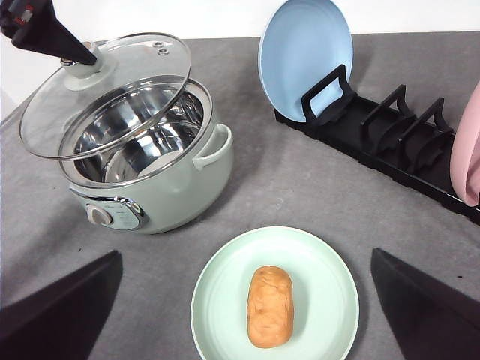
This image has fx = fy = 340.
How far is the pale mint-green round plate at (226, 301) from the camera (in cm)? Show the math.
Real span ≈ 19.8 cm
Opposite edges: (193, 293), (357, 293)
Span in pixels = 357 − 193 = 164 px
Distance from the camera = focal length × real span ÷ span in pixels = 340 × 19.8 ÷ 164 = 41.0 cm
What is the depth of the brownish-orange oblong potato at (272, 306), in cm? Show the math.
Real span ≈ 5.2 cm
Opposite edges: (247, 306), (293, 306)
Span in pixels = 293 − 247 = 46 px
Distance from the camera = focal length × real span ÷ span in pixels = 340 × 5.2 ÷ 46 = 38.4 cm
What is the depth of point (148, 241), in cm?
53.1
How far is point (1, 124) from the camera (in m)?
0.860
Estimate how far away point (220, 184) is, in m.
0.518
